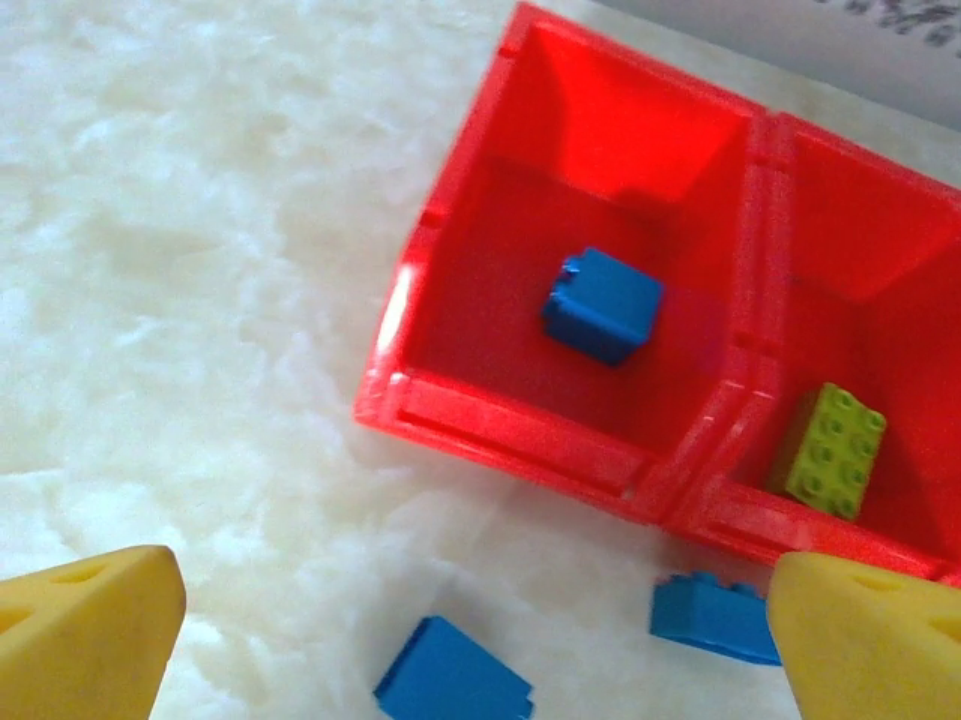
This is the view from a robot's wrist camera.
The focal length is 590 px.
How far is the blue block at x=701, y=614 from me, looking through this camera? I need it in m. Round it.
0.21 metres

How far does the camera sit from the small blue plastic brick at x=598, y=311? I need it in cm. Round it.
25 centimetres

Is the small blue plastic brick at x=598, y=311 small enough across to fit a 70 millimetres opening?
Yes

